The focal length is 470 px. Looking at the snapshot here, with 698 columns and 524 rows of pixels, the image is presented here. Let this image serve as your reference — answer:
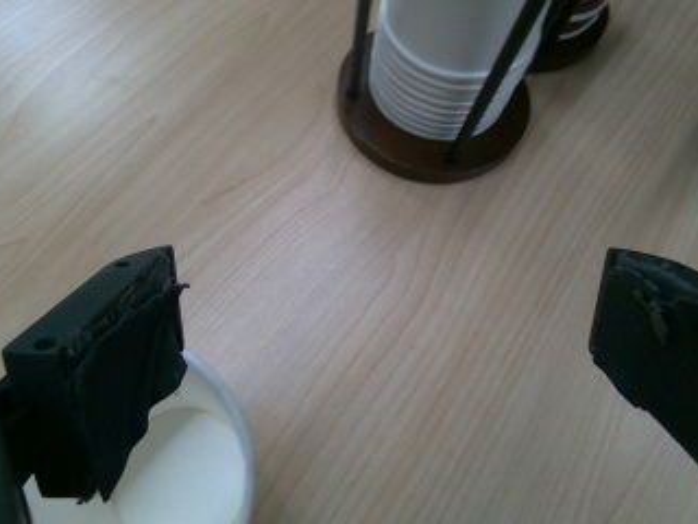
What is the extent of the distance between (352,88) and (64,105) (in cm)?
15.8

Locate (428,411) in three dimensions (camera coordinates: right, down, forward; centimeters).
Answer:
(3.4, 6.4, 20.4)

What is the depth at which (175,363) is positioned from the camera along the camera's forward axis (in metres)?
0.09

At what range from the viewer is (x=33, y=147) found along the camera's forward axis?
240 mm

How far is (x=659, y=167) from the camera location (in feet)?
0.87

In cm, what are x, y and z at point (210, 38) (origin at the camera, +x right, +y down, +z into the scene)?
(-8.3, -13.4, 27.9)

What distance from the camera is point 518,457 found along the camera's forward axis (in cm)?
19.9

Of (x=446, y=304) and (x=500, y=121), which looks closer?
(x=446, y=304)

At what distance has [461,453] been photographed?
198 millimetres

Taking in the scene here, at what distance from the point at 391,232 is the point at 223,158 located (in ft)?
0.32

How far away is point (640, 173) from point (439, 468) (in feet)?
0.64

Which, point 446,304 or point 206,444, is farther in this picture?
point 446,304

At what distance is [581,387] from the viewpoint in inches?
8.39

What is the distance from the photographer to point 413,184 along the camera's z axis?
24.8 cm

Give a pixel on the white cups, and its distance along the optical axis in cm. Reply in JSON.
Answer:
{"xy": [439, 66], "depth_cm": 20.4}

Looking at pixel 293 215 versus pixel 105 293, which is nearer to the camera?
pixel 105 293

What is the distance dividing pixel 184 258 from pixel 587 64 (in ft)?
0.87

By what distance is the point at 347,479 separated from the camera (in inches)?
7.50
